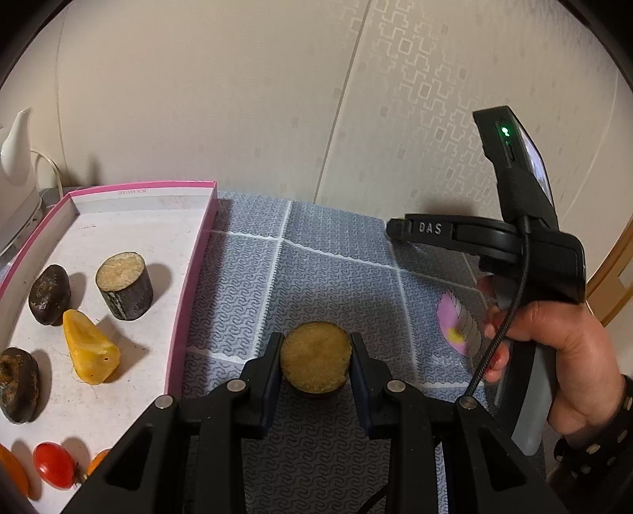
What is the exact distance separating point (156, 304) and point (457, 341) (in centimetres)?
22.3

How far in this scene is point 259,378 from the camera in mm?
82

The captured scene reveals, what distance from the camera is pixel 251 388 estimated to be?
77 mm

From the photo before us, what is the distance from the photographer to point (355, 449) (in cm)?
10.4

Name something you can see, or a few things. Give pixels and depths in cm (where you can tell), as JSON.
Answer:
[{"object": "yellow wedge", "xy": [89, 354]}, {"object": "pink-rimmed tray", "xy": [190, 285], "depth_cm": 12.8}, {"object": "white kettle", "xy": [14, 186]}, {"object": "dark-skinned fruit slice", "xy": [315, 363], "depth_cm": 9.7}]

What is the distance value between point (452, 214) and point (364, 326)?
20.2cm

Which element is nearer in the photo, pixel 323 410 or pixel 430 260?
pixel 323 410

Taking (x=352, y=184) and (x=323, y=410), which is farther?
(x=352, y=184)

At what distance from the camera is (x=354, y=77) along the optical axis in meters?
0.16

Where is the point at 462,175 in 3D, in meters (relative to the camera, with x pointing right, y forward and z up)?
(0.166, 0.222, 0.113)

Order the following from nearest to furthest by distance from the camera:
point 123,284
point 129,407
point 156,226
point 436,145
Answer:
point 129,407 → point 123,284 → point 156,226 → point 436,145

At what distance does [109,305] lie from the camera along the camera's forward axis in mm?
107

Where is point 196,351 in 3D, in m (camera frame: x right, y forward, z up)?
(-0.068, 0.122, -0.043)

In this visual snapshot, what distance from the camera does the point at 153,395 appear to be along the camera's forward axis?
3.81 inches

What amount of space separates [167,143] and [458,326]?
1.119 ft

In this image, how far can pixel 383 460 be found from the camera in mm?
101

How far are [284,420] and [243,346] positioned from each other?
48 mm

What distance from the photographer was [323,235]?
0.22 meters
